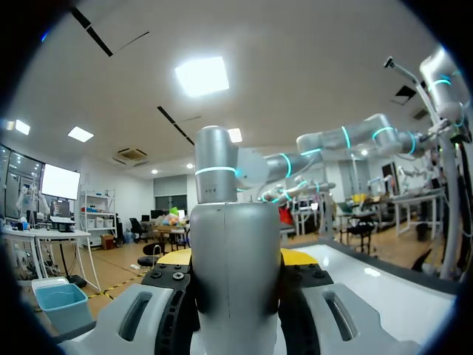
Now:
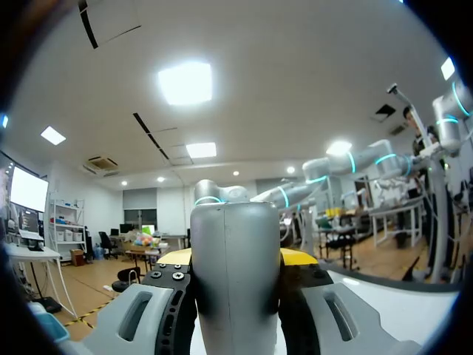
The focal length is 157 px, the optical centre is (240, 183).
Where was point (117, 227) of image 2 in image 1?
[148, 213]
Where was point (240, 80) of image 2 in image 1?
[253, 68]
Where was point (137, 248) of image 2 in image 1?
[164, 228]
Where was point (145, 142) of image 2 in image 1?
[172, 132]
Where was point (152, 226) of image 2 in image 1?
[182, 211]
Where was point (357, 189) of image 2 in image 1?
[384, 176]
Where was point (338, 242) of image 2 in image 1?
[358, 229]
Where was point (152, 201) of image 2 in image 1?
[182, 187]
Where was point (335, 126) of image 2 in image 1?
[356, 108]
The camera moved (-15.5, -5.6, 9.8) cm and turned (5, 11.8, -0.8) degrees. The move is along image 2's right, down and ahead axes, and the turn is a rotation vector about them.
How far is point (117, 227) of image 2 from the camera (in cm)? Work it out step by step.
Same point in image 1: (148, 213)
Lens distortion: too large to triangulate
Depth ≈ 405.4 cm
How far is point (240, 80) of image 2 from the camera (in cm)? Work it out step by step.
Same point in image 1: (253, 68)
Lens distortion: too large to triangulate
Depth ≈ 164.3 cm
